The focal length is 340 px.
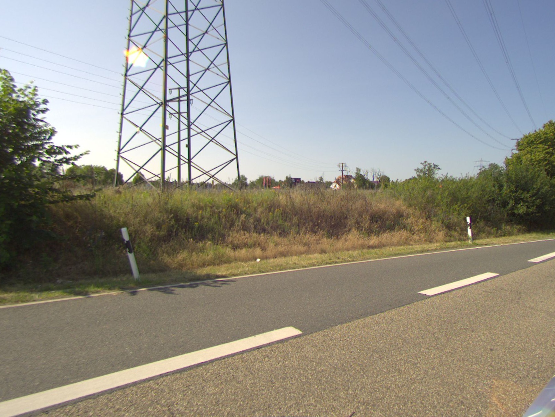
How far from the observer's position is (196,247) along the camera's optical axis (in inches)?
400

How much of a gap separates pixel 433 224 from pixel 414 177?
17.6 feet

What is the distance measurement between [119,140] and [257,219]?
16.9 meters

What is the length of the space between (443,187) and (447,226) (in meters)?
3.62

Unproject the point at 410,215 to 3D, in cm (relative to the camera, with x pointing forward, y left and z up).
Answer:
(1731, -675, -37)

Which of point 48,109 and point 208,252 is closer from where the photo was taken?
point 48,109

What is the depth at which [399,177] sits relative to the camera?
19.8 metres

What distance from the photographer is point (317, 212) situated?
14277 millimetres

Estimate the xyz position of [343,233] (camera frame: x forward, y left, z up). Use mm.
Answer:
(14083, -2724, -977)

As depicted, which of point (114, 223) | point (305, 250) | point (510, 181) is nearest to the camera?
point (114, 223)

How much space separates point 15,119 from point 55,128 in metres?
1.76

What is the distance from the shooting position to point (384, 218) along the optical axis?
641 inches

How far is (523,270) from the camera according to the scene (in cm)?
798

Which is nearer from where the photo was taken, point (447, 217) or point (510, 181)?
point (447, 217)

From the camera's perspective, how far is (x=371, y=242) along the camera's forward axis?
1328cm

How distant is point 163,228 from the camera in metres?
10.4

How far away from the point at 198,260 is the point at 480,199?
1920 cm

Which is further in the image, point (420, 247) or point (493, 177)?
point (493, 177)

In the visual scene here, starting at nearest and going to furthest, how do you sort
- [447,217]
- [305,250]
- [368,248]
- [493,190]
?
[305,250], [368,248], [447,217], [493,190]

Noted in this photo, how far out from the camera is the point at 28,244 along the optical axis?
25.4 ft

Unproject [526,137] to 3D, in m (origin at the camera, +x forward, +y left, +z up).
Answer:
(29.47, -21.90, 6.03)

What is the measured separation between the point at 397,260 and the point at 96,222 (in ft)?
27.7

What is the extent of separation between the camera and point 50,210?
8911 millimetres
